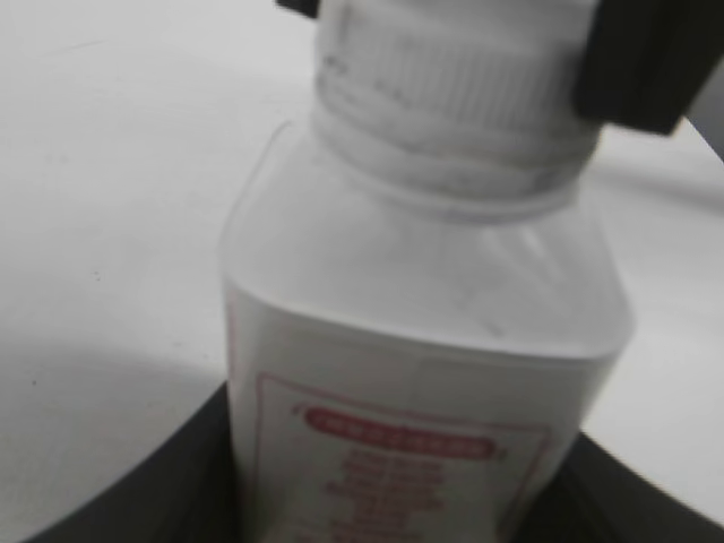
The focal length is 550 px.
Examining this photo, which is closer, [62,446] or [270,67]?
[62,446]

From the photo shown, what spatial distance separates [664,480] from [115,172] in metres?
0.230

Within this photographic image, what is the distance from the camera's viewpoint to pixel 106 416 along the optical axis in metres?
0.148

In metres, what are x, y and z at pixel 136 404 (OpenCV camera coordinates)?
(-0.061, 0.041, 0.153)

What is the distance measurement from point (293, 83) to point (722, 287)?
0.850 feet

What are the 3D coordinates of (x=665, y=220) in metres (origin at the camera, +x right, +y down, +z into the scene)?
(0.169, -0.018, 0.312)

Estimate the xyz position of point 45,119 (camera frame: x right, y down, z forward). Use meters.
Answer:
(-0.144, -0.061, 0.256)

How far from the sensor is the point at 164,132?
26.9 cm

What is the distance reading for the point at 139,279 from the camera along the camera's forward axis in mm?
190

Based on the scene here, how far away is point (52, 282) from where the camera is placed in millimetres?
181

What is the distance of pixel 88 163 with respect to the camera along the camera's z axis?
0.237 metres

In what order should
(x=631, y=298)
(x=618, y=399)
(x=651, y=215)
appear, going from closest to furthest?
(x=618, y=399), (x=631, y=298), (x=651, y=215)

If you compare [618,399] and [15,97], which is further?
[15,97]

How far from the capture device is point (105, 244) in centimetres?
20.0

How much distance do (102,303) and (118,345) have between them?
0.019 m

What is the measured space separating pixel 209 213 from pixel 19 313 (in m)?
0.080

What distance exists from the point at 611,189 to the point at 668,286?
8.7cm

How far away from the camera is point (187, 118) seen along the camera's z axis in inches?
11.22

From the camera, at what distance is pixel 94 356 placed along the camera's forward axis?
0.531ft

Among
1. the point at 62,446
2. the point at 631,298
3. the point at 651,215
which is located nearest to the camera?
the point at 62,446

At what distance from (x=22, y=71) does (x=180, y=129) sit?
89 mm

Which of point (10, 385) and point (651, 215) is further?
point (651, 215)

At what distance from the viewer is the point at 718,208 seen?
339mm
